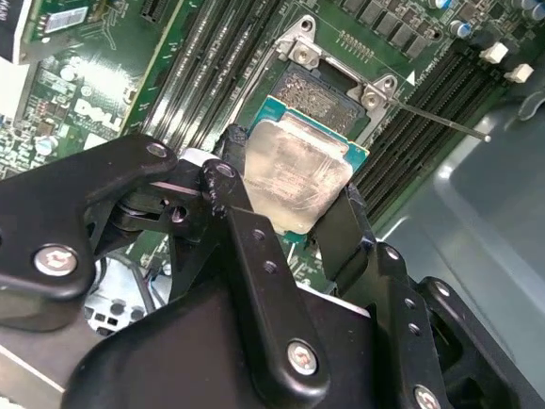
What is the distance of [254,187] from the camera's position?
0.146m

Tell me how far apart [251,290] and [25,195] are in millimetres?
46

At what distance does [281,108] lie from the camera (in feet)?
0.439

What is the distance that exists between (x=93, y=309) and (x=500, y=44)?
12.40 inches

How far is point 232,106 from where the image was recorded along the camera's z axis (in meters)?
0.203

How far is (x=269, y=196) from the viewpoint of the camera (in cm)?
14.9

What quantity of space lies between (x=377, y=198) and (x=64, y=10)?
0.195 m

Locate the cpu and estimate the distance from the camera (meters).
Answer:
(294, 173), 0.143 meters

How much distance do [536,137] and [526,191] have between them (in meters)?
0.032

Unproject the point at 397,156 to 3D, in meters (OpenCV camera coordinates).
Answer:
(0.076, -0.029, 0.228)

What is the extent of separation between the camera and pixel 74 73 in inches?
7.37

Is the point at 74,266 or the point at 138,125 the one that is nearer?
the point at 74,266

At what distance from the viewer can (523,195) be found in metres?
0.184

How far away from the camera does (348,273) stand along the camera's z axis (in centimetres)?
12.5

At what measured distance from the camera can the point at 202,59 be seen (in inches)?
7.40

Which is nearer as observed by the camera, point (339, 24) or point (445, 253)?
point (339, 24)

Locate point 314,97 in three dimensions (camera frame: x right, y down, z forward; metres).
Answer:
(0.023, -0.058, 0.203)

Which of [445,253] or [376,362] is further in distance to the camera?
[445,253]
